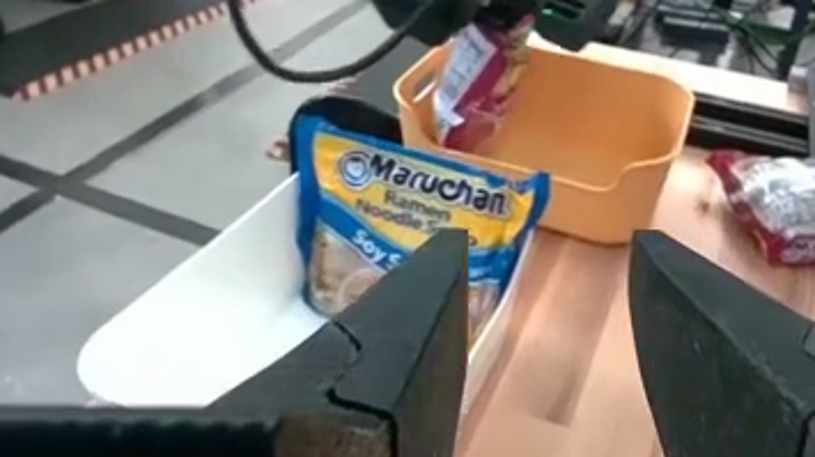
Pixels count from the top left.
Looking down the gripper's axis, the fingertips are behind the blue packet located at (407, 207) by 26.3 centimeters.
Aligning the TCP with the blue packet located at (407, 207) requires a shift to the left.
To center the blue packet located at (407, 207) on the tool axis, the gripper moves 5.6 centimeters to the left and 11.7 centimeters down.
